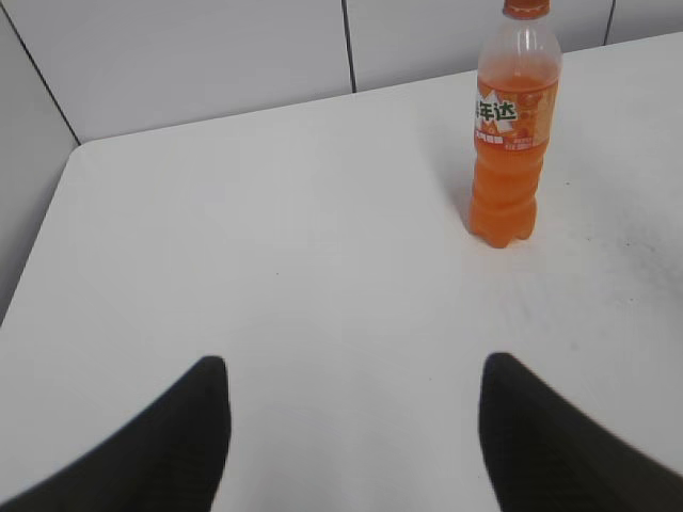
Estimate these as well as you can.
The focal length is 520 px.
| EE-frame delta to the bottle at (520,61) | Right 12.0 cm, up 5.9 cm, forward 29.1 cm |
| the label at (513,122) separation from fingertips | 32.6 cm |
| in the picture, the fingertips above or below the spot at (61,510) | Above |
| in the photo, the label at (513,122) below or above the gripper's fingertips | Above |
